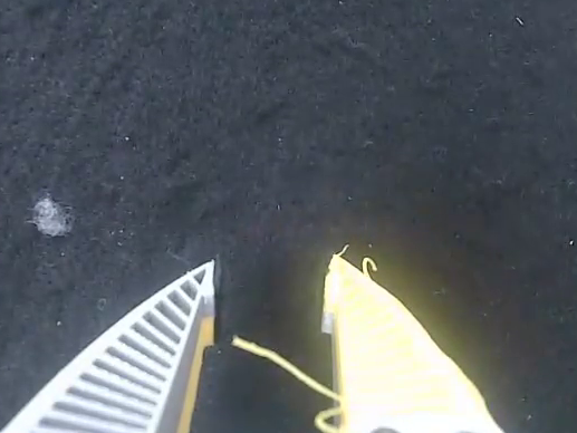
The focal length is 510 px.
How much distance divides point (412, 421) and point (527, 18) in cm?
19.8

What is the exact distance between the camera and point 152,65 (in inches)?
6.81

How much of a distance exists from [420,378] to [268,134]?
0.106 metres

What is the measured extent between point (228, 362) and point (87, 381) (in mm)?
70

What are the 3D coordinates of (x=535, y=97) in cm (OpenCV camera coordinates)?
(10.0, -4.8, 20.9)

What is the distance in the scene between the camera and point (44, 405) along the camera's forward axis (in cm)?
8.4

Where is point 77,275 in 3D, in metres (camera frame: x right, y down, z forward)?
(-0.064, 0.018, 0.152)

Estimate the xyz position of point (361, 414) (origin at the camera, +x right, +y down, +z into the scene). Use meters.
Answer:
(0.012, 0.033, 0.087)

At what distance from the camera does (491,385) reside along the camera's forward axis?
0.575ft

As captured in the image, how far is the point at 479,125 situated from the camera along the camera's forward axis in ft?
0.655

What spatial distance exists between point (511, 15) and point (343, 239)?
12.7 centimetres

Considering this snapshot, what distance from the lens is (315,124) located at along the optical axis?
183 mm

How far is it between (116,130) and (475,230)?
0.431 ft

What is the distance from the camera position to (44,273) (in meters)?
0.150

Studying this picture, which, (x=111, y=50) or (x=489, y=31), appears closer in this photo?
(x=111, y=50)

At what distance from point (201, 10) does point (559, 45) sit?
151 mm

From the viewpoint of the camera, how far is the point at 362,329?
0.363ft

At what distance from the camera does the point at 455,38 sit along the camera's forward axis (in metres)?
0.207

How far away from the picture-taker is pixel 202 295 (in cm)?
12.4

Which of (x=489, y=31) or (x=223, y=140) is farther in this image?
(x=489, y=31)
